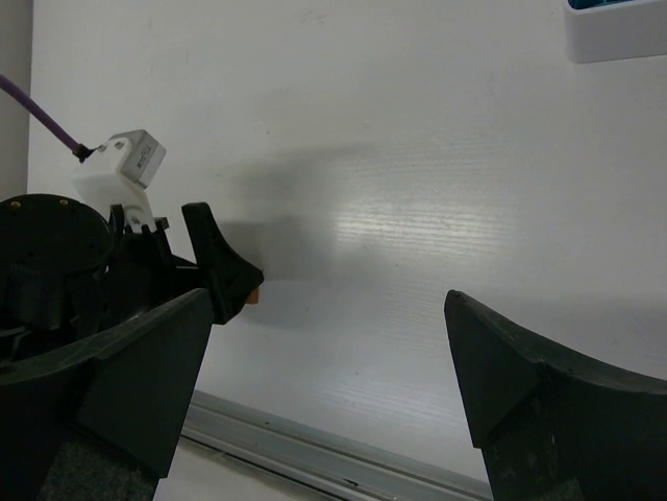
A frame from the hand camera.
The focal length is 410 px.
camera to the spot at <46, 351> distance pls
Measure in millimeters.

About 241 mm.

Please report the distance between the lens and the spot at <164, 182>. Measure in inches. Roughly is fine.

About 19 in.

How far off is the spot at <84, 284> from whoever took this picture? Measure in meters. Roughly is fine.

About 0.23 m.

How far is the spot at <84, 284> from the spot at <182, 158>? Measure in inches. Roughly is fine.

About 11 in.

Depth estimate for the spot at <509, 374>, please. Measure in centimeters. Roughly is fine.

About 9 cm.

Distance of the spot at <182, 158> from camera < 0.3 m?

No.

